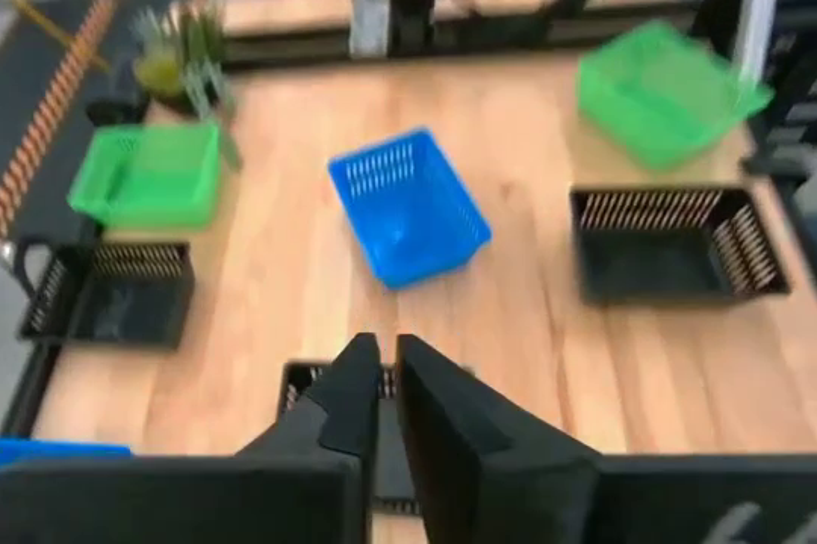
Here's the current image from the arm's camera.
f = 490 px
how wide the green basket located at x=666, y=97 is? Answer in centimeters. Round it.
15cm.
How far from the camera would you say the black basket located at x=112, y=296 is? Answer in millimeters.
519mm.
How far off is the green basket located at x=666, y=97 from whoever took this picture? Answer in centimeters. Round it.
54cm.
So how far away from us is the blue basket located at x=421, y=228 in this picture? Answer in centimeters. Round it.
52cm.
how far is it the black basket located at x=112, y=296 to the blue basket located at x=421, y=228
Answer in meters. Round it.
0.34m.
